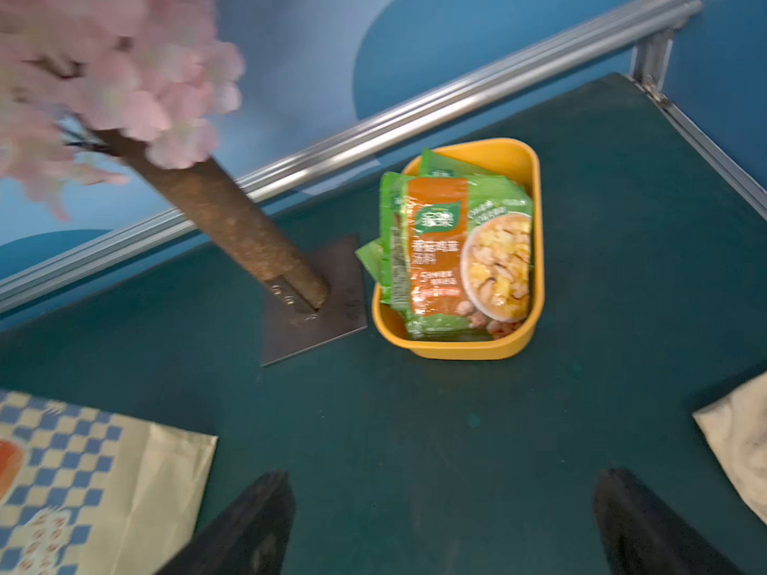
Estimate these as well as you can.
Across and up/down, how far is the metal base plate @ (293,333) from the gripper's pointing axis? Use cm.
18 cm left / 16 cm down
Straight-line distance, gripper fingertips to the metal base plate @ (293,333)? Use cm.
40 cm
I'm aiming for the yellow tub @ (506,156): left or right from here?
right
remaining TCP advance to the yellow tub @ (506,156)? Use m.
0.38 m
